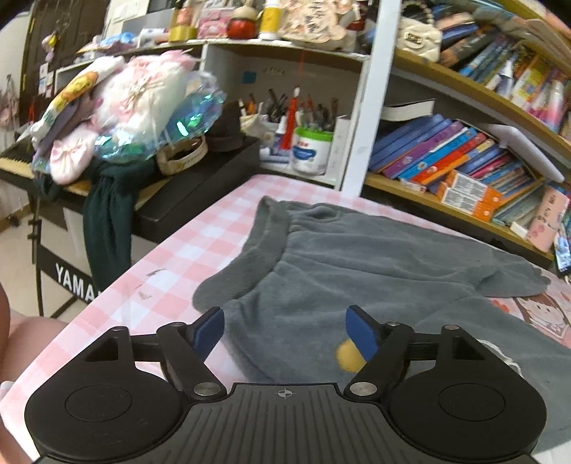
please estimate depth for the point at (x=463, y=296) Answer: ~0.249 meters
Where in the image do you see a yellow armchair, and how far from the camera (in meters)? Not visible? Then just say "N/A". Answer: N/A
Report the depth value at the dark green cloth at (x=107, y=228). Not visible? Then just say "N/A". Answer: ~0.299 meters
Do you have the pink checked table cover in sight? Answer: yes
